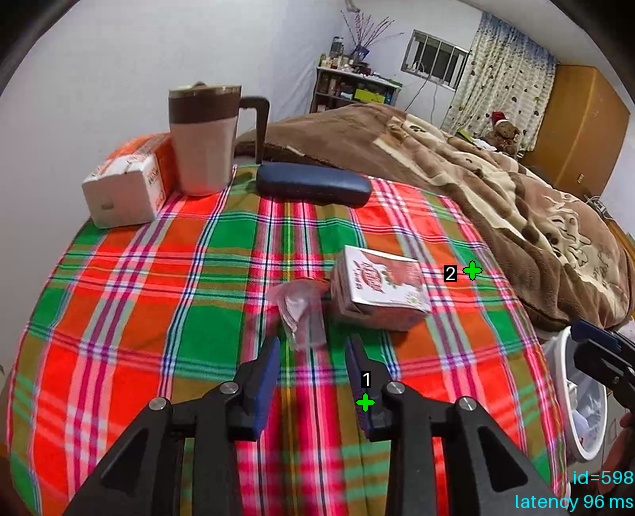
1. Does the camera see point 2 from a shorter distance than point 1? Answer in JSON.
{"result": false}
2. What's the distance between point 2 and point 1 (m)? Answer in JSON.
{"result_m": 0.267}
